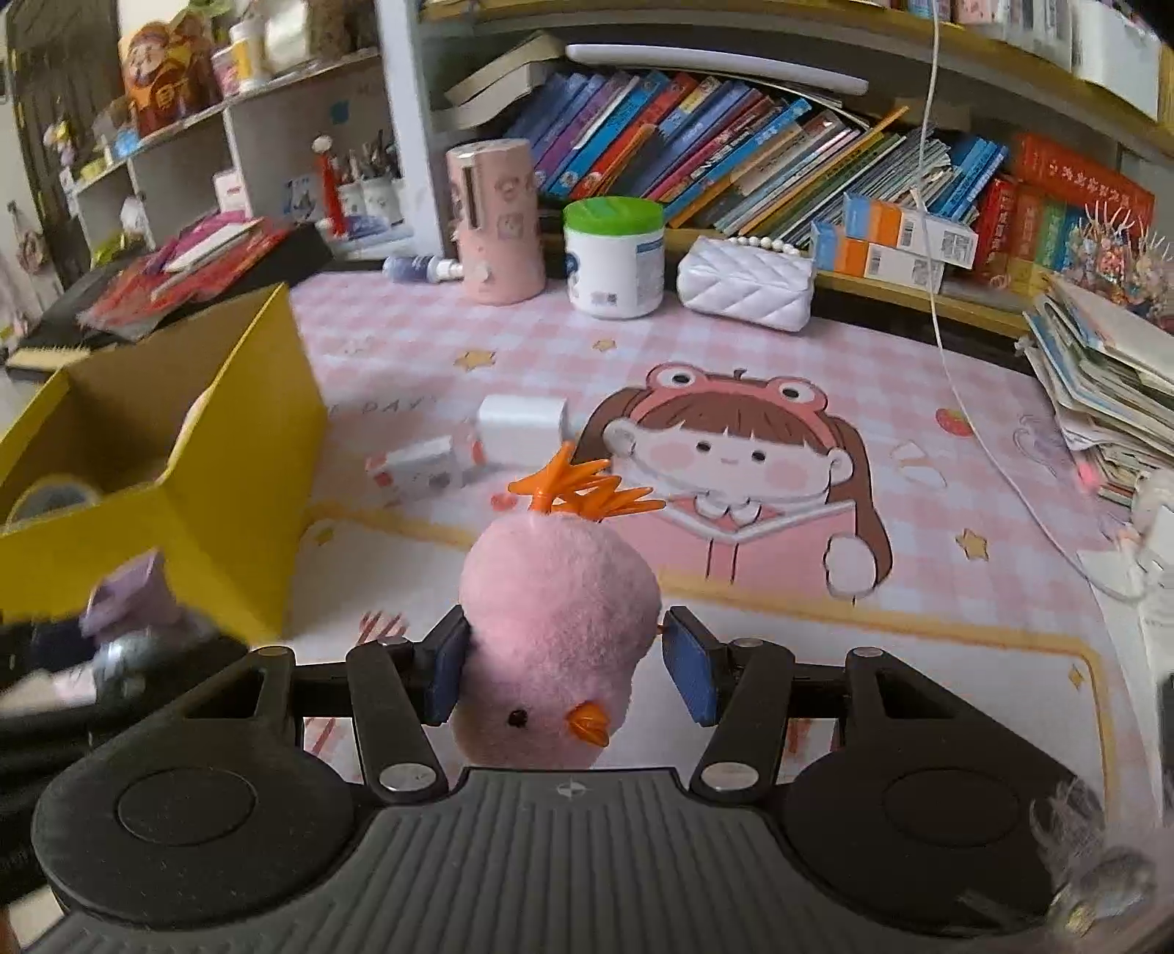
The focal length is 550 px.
> If the items were listed from top to bottom as they appear in the image, would the pink plush chick come after the green lid? Answer in JSON.
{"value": "yes"}
> When painting this scene from back to front, would the pink plush chick be painted before the small white block at (523, 432)? Answer in JSON.
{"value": "no"}
> If the camera fired its flash, would the small white block at (523, 432) catch more of that light than the pink plush chick? Answer in JSON.
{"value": "no"}
